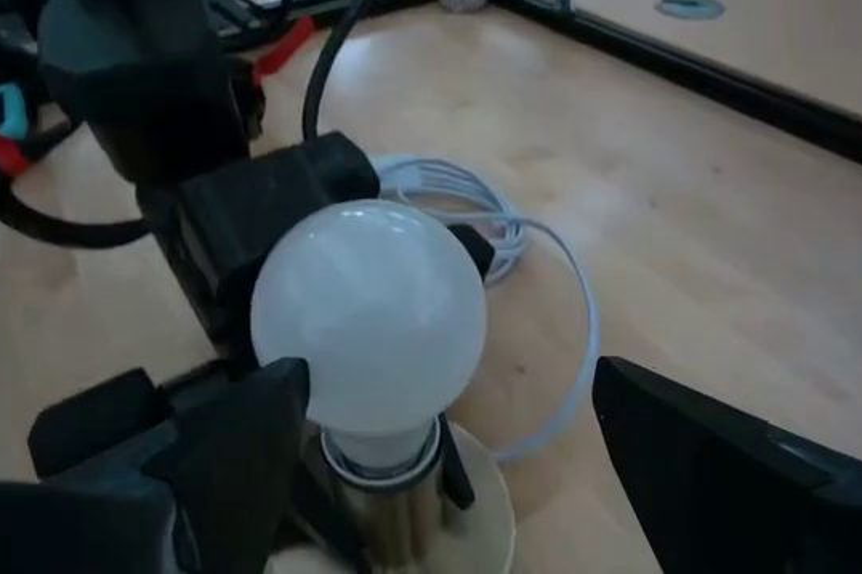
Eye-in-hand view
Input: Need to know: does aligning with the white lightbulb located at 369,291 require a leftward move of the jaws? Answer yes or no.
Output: Yes
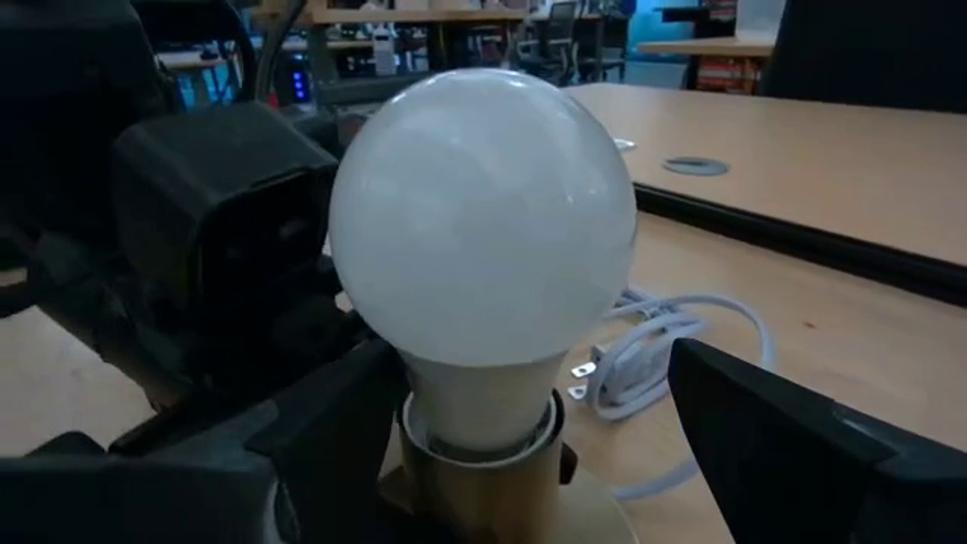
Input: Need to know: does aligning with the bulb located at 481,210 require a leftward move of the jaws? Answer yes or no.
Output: Yes
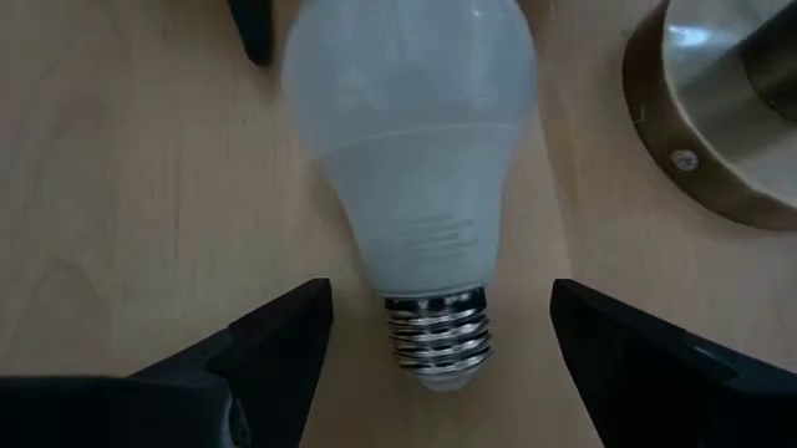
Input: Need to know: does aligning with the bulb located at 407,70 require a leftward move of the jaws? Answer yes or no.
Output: Yes
